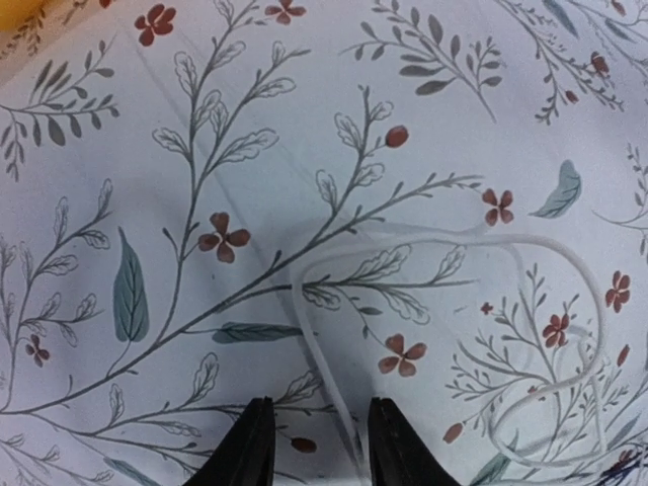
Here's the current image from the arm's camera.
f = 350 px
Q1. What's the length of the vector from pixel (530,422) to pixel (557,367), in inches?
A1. 0.9

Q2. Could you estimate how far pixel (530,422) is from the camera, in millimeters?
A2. 98

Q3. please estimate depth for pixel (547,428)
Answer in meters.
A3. 0.098

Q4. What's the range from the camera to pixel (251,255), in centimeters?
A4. 9.5

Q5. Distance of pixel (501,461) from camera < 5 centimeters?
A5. No.

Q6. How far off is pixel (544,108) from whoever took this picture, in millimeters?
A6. 98

